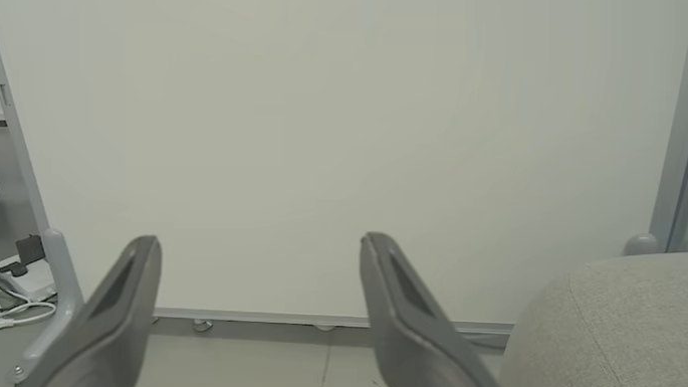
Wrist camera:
For the surface at column 171, row 221 and the surface at column 442, row 76, how much farther from the camera is the first? about 10.5 centimetres
For the surface at column 4, row 292 and the surface at column 186, row 271, how much farther from the camera is the first? about 16.1 centimetres
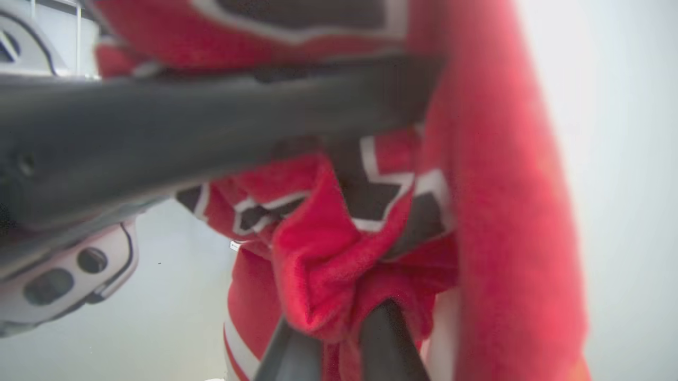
For the surface at column 98, row 323 and the surface at column 572, row 32, how much farther from the camera is the first? about 11.0 centimetres
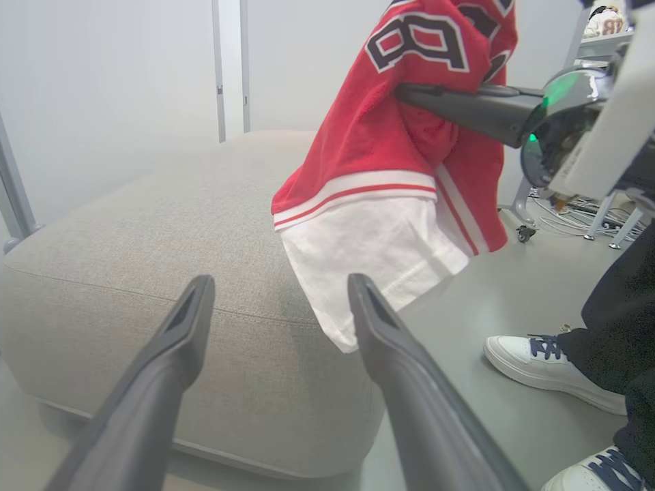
For the surface at column 653, row 280 and the surface at column 300, row 254, how much farther from the camera is the first? about 27.7 centimetres
